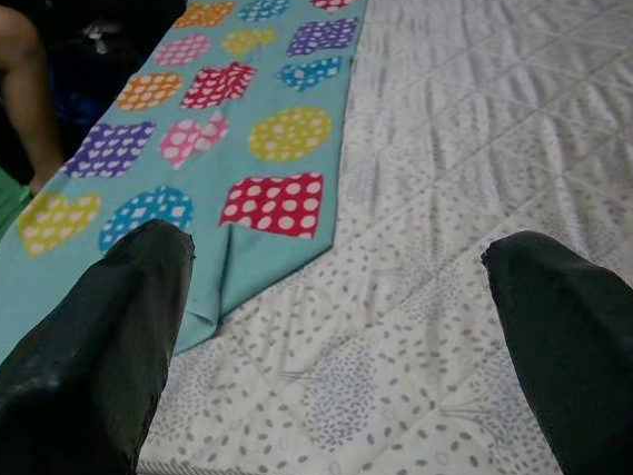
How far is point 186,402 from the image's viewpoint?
0.432 meters

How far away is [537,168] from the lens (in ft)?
1.778

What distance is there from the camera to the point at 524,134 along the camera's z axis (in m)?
0.587

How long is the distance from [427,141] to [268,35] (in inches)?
19.84

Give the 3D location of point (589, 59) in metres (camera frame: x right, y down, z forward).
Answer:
(0.397, -0.260, 0.670)

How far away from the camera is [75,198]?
0.679 meters

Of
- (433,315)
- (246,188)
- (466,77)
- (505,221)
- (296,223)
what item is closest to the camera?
(433,315)

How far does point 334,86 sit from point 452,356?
1.646 feet

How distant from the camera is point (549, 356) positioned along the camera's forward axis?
81mm

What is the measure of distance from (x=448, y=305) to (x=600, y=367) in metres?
0.392

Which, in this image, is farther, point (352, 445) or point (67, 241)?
point (67, 241)

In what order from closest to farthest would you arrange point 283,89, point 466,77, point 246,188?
point 246,188 < point 466,77 < point 283,89

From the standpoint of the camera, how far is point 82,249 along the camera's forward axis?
23.69 inches

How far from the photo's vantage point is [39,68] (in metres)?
1.040

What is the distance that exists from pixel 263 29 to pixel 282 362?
76.9 cm

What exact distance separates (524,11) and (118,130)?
2.448 ft

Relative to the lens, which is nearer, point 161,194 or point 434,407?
point 434,407

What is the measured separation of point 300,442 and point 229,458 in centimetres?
6.3

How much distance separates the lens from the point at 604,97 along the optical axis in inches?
23.87

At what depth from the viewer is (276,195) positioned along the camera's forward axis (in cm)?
59.6

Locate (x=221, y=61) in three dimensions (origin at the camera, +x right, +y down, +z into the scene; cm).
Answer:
(-18.9, -34.9, 89.4)

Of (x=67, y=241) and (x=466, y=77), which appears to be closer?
(x=67, y=241)

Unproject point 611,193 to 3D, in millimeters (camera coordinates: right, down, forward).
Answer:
(317, -48, 497)
